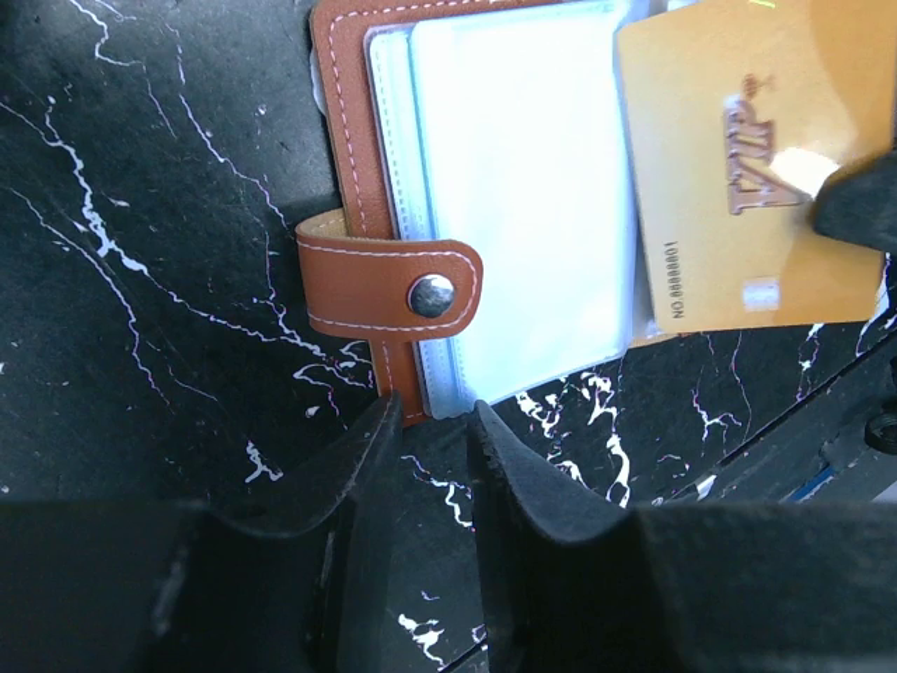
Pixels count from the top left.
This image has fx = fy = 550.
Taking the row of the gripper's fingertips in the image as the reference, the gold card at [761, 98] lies above it.
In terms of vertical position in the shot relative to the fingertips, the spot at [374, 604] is further down.
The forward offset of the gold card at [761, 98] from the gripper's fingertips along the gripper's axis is 4.1 cm.
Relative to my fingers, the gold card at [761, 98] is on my right.
